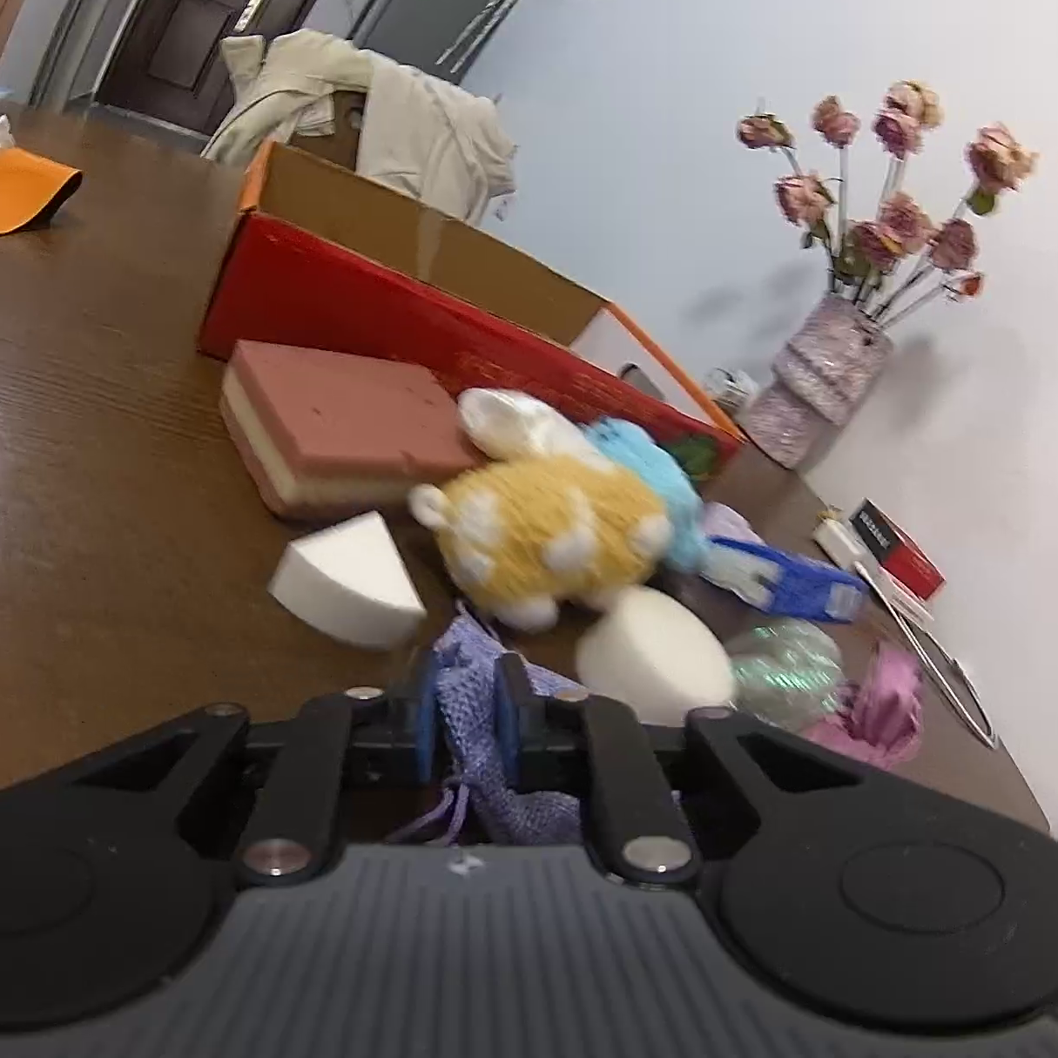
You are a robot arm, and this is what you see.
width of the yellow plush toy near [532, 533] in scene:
5.2 cm
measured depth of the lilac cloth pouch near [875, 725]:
24.7 cm
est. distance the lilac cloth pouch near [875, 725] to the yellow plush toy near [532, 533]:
19.4 cm
